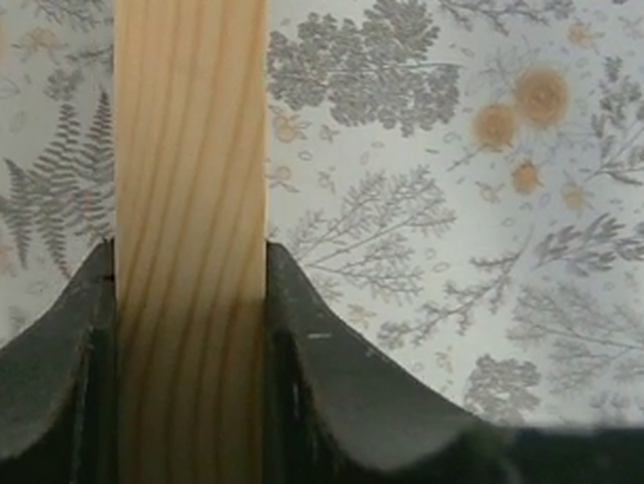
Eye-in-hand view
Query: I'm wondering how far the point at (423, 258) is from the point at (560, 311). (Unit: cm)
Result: 10.4 centimetres.
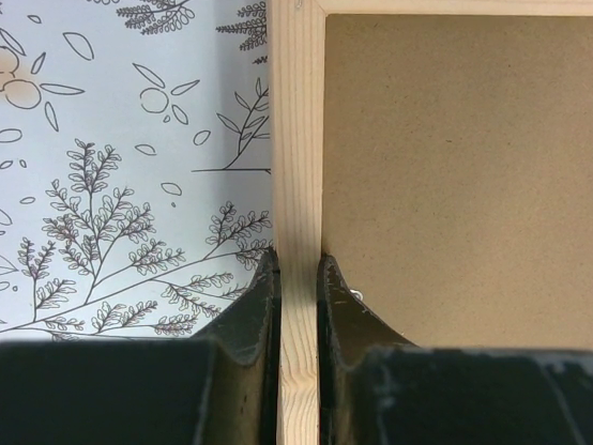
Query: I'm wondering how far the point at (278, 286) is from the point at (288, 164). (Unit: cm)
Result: 4.1 centimetres.
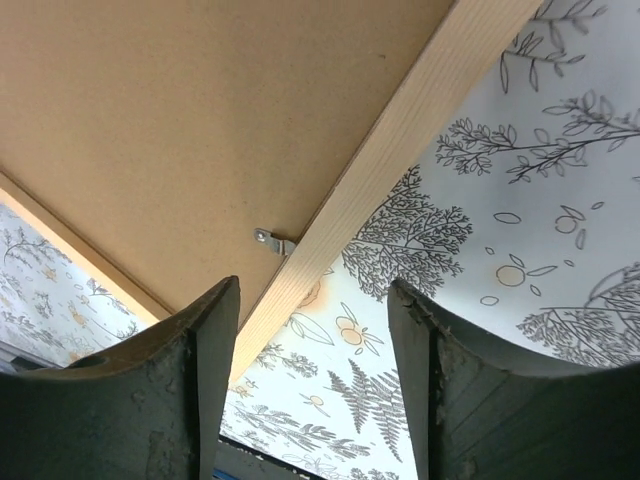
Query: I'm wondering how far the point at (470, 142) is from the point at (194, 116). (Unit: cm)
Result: 10.7 centimetres.
